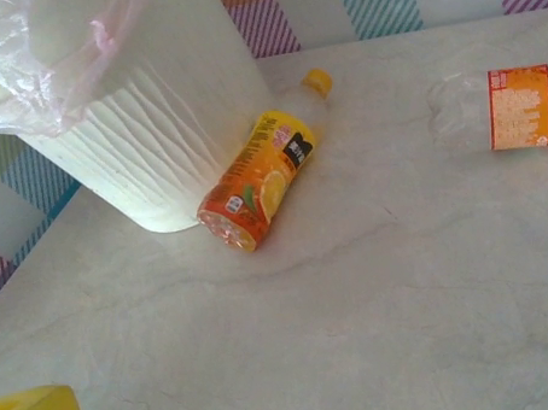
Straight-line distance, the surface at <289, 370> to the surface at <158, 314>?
16.8 cm

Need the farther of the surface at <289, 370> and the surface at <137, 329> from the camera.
The surface at <137, 329>

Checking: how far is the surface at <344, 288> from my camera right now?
36.4 cm

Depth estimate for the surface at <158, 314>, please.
45.7 cm

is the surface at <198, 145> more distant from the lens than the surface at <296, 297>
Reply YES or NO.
YES

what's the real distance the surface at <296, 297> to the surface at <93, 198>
41.1 cm

